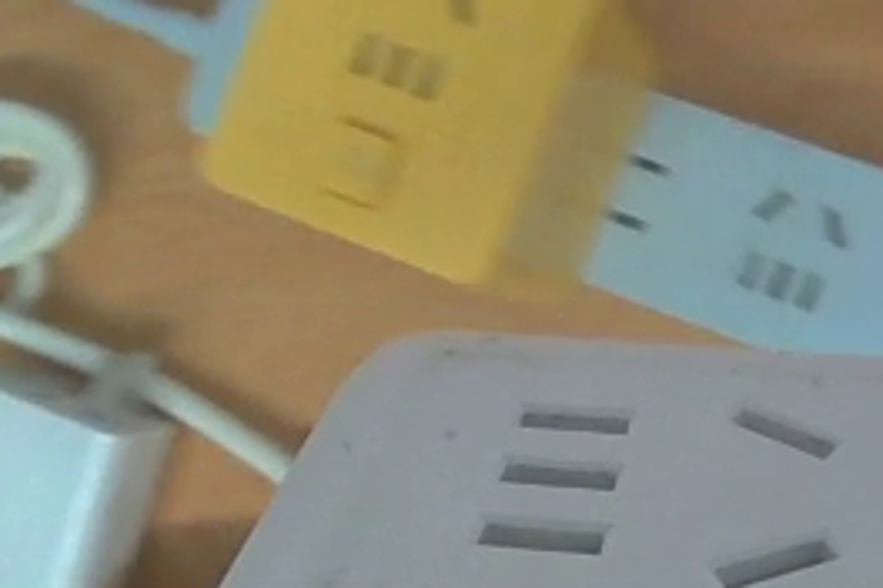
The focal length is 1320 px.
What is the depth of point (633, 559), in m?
0.08
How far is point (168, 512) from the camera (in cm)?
32.0
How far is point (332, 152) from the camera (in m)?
0.23
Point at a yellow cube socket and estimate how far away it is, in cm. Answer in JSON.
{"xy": [433, 101], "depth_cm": 22.8}
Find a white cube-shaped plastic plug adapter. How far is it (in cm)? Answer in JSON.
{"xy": [31, 492], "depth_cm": 29.6}
